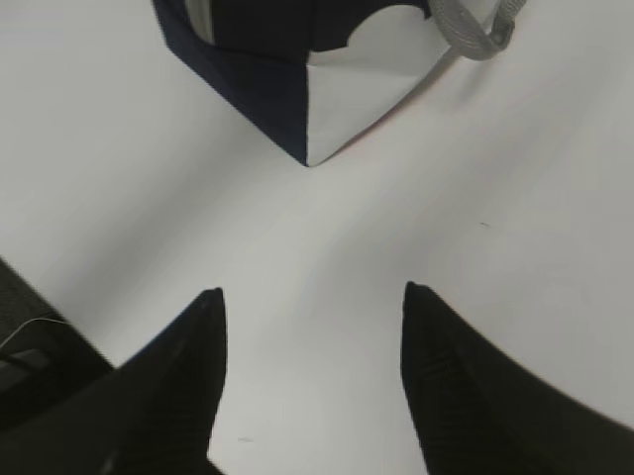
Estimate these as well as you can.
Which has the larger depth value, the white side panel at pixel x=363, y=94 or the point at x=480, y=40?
white side panel at pixel x=363, y=94

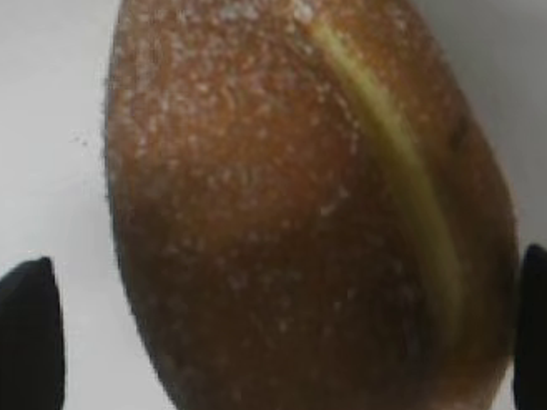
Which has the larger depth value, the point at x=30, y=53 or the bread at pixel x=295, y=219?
point at x=30, y=53

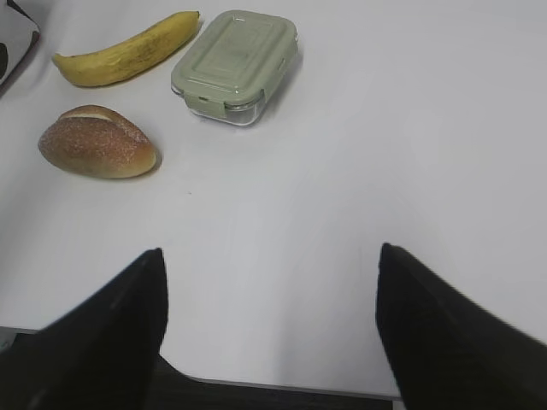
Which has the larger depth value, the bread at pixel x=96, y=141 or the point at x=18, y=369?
bread at pixel x=96, y=141

